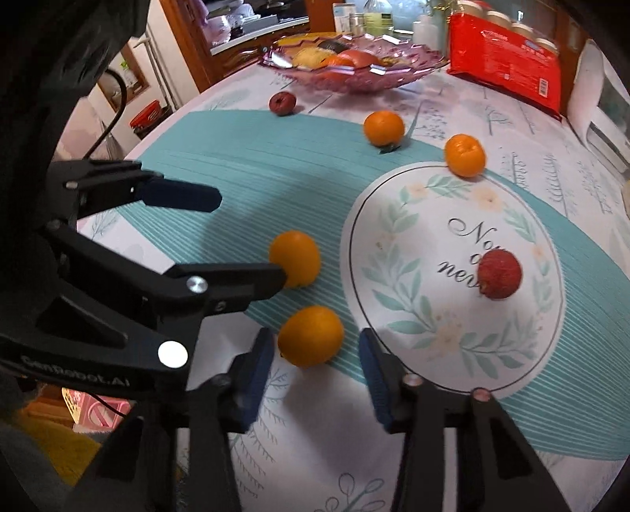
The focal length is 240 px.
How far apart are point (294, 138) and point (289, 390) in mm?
240

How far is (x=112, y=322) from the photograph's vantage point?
46mm

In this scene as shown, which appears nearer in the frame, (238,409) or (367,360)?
(238,409)

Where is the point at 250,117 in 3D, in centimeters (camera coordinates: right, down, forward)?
(-9.1, -21.4, 27.8)

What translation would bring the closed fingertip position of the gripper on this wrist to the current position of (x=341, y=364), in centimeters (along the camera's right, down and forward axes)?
(1.4, 1.9, 0.5)

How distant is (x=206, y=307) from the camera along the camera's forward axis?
75 mm

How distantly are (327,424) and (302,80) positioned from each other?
1.142 feet

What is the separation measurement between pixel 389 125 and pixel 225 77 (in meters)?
1.398

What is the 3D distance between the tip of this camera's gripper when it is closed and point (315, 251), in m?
0.050

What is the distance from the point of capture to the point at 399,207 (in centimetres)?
17.6

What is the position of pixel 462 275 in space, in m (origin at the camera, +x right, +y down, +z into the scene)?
(0.102, 0.003, 0.146)

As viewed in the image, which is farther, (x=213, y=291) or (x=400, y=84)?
(x=400, y=84)

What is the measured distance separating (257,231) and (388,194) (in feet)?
0.360

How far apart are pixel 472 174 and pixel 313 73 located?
0.630 ft

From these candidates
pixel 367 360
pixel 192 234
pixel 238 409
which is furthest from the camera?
pixel 192 234

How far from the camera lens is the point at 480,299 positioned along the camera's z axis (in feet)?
0.448

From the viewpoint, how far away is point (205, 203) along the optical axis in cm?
14.6

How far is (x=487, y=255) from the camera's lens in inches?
5.10

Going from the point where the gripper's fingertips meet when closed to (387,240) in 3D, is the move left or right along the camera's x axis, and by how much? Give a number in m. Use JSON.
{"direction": "right", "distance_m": 0.050}

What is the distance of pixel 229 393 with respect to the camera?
0.071m

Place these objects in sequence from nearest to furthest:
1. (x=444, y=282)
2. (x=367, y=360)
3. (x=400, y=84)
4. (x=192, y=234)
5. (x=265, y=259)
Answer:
1. (x=367, y=360)
2. (x=444, y=282)
3. (x=265, y=259)
4. (x=192, y=234)
5. (x=400, y=84)

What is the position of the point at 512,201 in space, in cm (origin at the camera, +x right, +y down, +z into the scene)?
(18.6, -6.6, 16.5)

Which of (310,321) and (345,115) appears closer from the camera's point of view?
(310,321)

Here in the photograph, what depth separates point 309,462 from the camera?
110 mm

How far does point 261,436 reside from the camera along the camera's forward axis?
4.73 inches

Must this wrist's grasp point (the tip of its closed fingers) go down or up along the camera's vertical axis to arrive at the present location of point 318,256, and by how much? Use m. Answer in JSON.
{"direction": "up", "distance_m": 0.045}

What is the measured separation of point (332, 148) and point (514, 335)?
22.9cm
